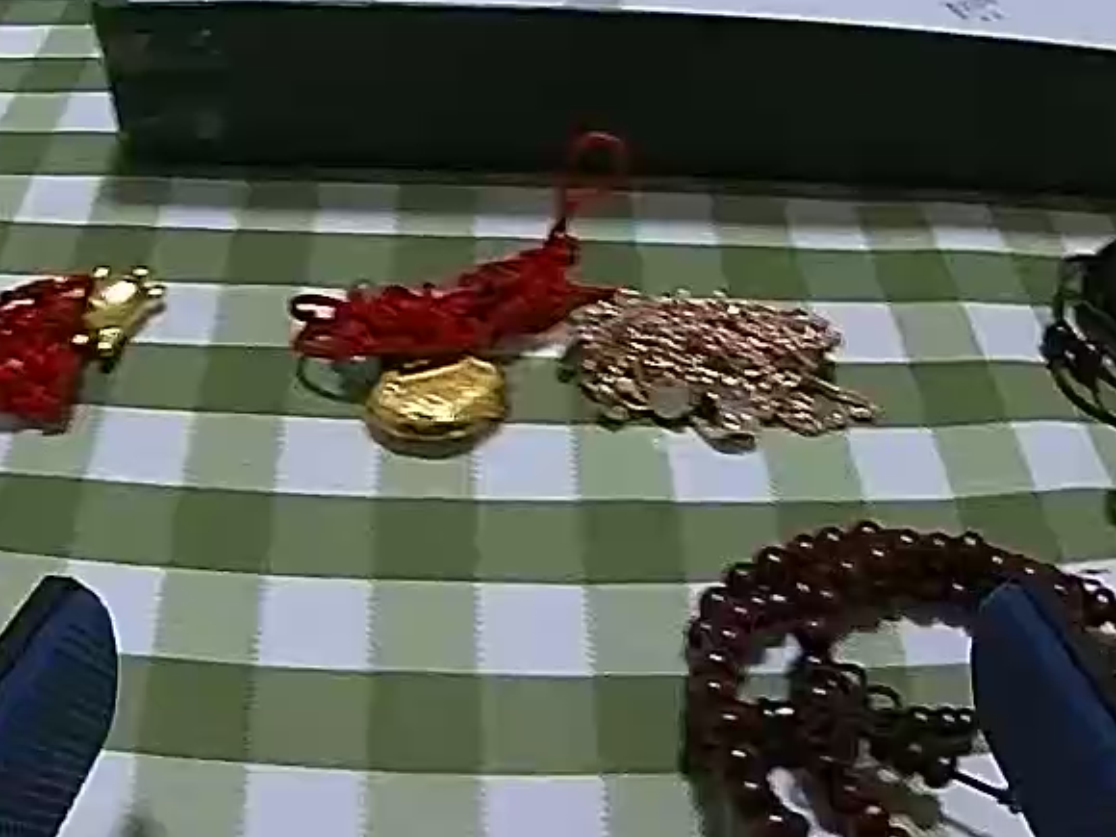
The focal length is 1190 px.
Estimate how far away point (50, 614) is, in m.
0.10
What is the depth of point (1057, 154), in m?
0.22
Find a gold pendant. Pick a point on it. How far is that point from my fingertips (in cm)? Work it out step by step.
Where the fingertips would meet: pixel (546, 587), depth ≈ 13.1 cm
Gold pendant: pixel (424, 403), depth ≈ 17.4 cm
Forward = object depth − fingertip depth = 17.4 − 13.1 = 4.3 cm
Right of the fingertips ≈ -1.8 cm
Down from the fingertips ≈ -1.6 cm
Straight-line distance = √(forward² + right² + down²) = √(4.3² + (-1.8)² + (-1.6)²) = 4.9 cm
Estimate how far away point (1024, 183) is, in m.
0.23
